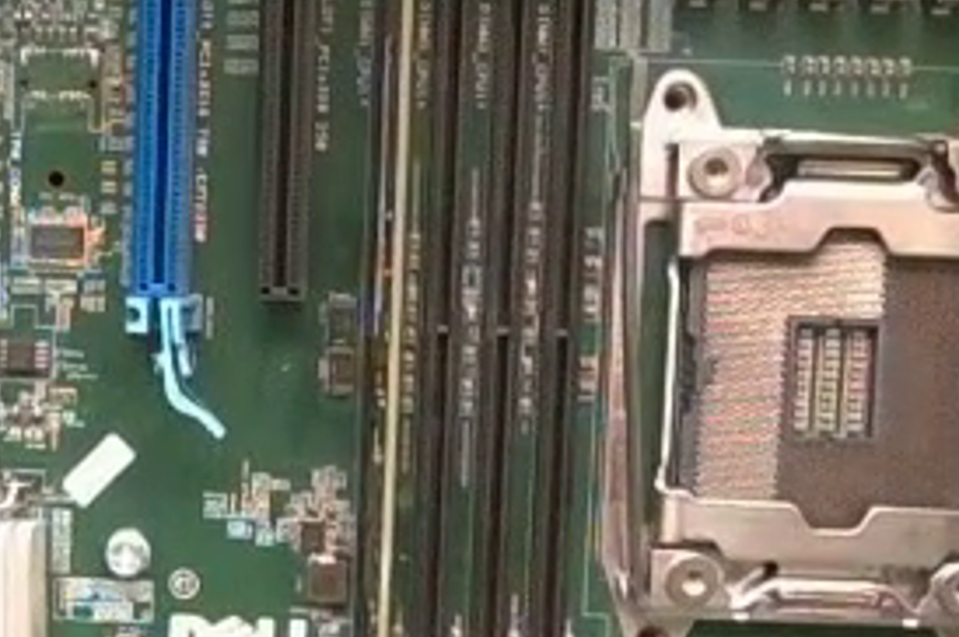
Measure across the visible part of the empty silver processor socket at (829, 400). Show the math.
Actual size ≈ 8.3 cm
Endpoints: (822, 620), (839, 133)
Apparent size = √((839 - 822)² + (620 - 133)²) = 487 px
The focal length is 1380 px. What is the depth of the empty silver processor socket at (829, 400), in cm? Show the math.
Depth = focal length × actual size / apparent size = 1380 × 8.3 / 487 = 23.5 cm
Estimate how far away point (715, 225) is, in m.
0.23
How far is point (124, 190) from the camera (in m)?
0.24
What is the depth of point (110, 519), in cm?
24.6
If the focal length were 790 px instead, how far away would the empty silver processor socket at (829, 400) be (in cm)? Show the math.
Depth = focal length × actual size / apparent size = 790 × 8.3 / 487 = 13.5 cm
